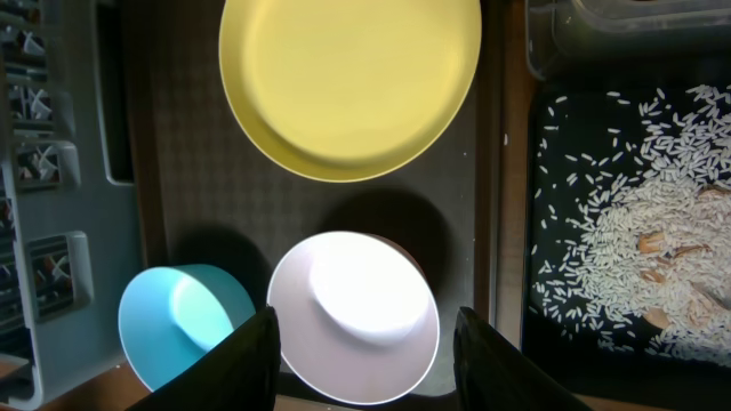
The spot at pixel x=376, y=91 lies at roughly 26.1 centimetres from the camera.
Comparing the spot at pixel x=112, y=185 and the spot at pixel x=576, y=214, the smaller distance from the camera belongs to the spot at pixel x=576, y=214.
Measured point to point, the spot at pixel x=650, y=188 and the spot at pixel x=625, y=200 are 1.4 centimetres apart.
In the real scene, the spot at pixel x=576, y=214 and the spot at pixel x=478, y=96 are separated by 9.8 centimetres, point to point.
